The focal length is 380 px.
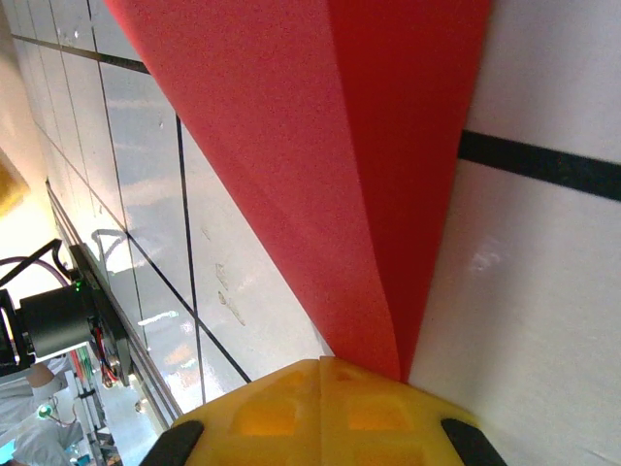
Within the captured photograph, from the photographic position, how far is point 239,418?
68mm

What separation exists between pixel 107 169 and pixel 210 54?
0.680 ft

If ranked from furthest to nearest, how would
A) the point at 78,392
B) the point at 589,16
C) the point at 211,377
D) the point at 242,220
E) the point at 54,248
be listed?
1. the point at 78,392
2. the point at 54,248
3. the point at 211,377
4. the point at 242,220
5. the point at 589,16

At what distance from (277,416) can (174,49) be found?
0.072 metres

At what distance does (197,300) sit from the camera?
0.537ft

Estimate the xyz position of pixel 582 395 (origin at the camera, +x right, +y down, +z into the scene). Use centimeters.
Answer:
(3.6, 2.1, 5.0)

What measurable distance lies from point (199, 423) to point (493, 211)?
5.7 centimetres

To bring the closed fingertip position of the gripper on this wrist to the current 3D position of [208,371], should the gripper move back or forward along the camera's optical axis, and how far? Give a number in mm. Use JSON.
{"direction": "forward", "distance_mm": 84}

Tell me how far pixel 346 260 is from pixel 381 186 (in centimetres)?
1.5

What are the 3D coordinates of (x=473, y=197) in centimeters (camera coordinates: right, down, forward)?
(2.4, -0.6, 5.5)

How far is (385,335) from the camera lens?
6.7 cm

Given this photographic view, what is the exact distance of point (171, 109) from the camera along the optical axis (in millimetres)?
134

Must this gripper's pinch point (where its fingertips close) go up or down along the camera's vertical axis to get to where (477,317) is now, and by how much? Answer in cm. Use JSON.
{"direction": "up", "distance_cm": 2.2}

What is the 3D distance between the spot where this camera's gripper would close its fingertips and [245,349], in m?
0.051

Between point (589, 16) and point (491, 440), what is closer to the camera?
point (589, 16)

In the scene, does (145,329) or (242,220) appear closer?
(242,220)

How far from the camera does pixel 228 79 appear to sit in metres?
0.064

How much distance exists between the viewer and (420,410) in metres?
0.065

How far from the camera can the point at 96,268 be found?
0.394 m

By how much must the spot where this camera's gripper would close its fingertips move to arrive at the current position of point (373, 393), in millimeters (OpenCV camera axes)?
(10, -5, -22)

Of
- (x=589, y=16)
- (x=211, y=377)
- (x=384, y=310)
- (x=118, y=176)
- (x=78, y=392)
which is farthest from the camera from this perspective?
(x=78, y=392)

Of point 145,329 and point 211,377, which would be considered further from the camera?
point 145,329

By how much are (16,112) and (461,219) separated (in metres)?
0.688

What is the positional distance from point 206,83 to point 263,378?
0.059 meters

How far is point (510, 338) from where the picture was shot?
0.056m

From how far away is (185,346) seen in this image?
0.645 ft

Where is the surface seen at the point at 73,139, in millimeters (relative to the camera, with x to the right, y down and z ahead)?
(-194, -80, 310)
